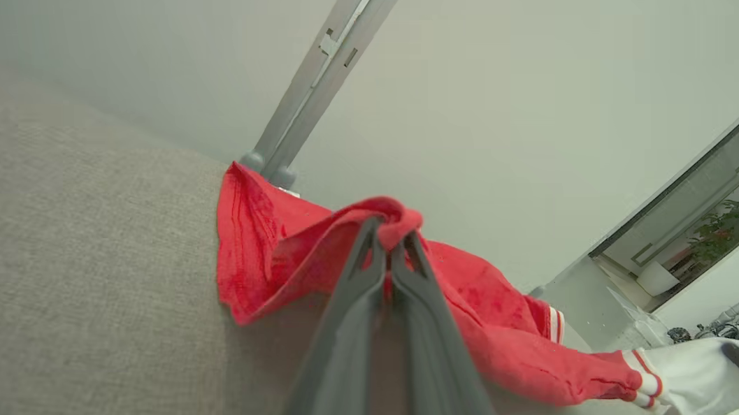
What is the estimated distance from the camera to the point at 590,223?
3.298 ft

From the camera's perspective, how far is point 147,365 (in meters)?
0.157

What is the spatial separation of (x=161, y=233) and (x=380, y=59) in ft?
1.621

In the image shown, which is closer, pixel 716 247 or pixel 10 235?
pixel 10 235

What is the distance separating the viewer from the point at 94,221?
197mm

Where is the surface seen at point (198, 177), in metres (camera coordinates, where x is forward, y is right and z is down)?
(0.287, -0.142, -0.025)

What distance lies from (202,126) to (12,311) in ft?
1.706

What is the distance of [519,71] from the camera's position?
0.667 metres

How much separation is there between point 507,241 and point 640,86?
484 mm

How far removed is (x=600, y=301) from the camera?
273.1 cm

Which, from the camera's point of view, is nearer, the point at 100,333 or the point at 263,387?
the point at 100,333

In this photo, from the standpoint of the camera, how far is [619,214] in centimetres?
100.8

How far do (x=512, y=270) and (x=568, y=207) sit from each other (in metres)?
0.249

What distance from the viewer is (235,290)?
214mm

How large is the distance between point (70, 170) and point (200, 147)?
0.437 m

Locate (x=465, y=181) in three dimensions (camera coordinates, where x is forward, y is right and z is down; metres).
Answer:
(0.799, 0.225, -0.062)

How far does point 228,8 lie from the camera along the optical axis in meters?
0.513

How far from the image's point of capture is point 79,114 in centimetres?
26.2

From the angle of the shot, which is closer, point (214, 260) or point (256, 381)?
point (256, 381)

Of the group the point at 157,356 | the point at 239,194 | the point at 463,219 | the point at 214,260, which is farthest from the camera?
the point at 463,219

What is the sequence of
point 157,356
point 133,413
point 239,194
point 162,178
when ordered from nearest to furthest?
point 133,413
point 157,356
point 162,178
point 239,194

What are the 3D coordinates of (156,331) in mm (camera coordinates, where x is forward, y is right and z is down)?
(171, -107, 63)

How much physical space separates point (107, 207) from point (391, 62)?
0.514m
